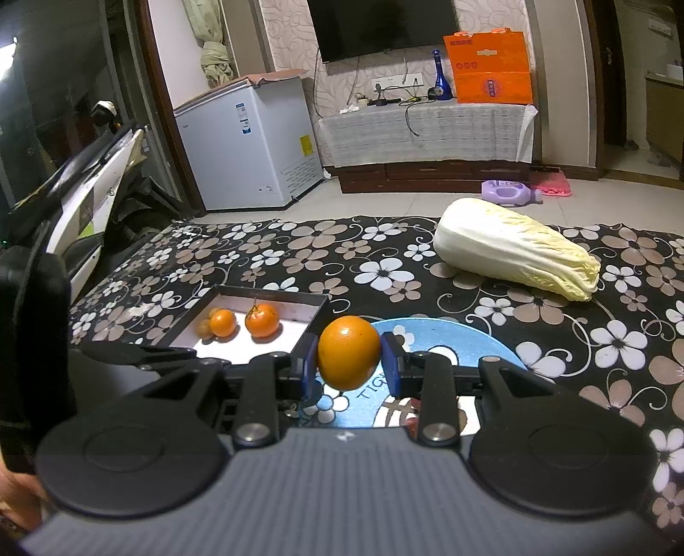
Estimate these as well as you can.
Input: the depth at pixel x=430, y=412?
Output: It's roughly 64 mm from the lens.
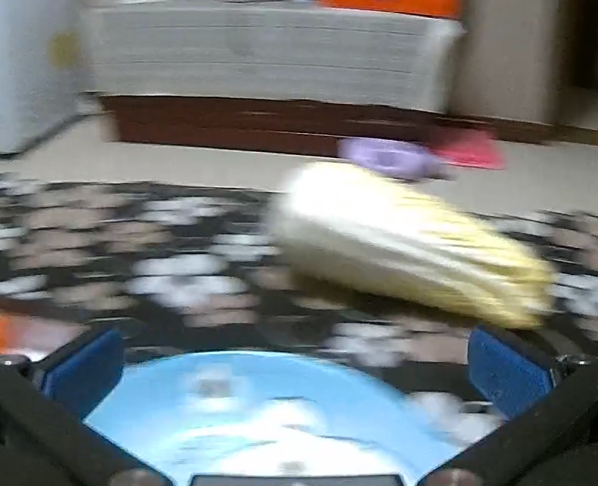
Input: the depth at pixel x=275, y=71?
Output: It's roughly 1693 mm from the lens.
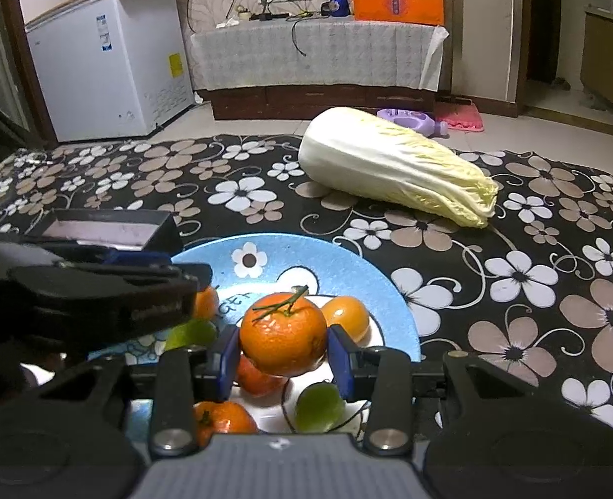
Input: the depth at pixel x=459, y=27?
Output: It's roughly 1578 mm from the lens.
